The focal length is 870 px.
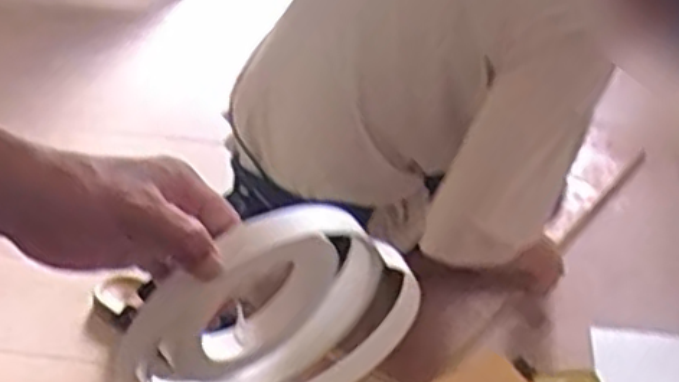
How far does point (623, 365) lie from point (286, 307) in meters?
0.85

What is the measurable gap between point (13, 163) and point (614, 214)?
121.7cm

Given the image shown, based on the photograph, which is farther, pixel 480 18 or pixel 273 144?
pixel 273 144

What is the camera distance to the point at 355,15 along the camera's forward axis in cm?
111.9

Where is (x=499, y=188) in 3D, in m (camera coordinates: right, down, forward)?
(0.193, -0.004, 1.041)

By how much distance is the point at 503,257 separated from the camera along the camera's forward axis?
40.72 inches

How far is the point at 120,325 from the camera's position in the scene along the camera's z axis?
1330 millimetres

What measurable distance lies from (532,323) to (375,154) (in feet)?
1.30

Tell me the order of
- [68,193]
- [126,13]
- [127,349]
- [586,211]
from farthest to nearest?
[126,13]
[586,211]
[127,349]
[68,193]

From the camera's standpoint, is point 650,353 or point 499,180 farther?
point 650,353

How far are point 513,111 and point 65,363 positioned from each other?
0.77 m

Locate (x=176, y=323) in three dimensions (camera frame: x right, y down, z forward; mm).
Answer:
(-103, 84, 563)

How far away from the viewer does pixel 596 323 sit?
4.395 feet

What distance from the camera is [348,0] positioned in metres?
1.13

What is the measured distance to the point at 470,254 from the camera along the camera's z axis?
3.445 ft

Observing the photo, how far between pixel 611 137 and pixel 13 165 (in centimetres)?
141.8

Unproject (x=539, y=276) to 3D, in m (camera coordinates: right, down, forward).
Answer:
(0.308, 0.130, 1.319)

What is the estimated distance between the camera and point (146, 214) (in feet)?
1.62

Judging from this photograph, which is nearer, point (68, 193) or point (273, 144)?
point (68, 193)

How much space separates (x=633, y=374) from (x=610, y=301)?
12.2cm

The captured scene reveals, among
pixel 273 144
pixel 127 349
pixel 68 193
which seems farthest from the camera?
pixel 273 144

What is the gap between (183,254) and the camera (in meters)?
0.50

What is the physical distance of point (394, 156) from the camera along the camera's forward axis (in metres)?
1.15
